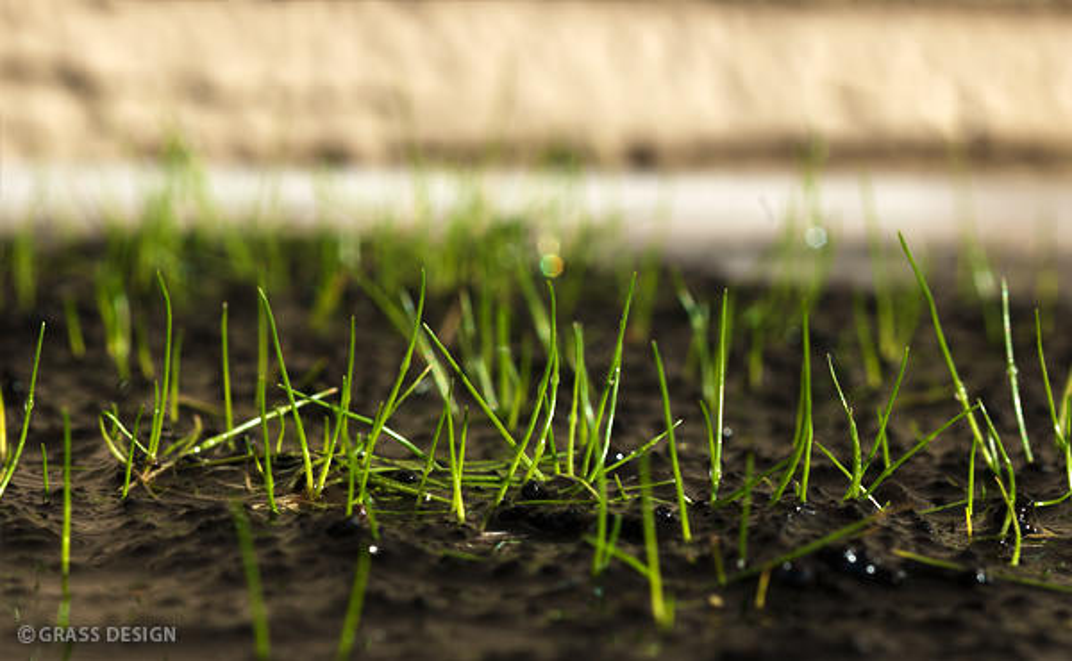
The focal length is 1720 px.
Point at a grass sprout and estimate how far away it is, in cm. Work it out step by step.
Pixel: (672, 447)
Opposite edges: (653, 340), (686, 542)
Apparent span = √((686 - 653)² + (542 - 340)²) = 205 px
Physical span ≈ 3.0 cm
Depth = focal length × physical span / apparent span = 1720 × 3.0 / 205 = 25.2 cm
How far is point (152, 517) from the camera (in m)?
0.264
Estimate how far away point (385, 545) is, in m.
0.252
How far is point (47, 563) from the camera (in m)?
0.248
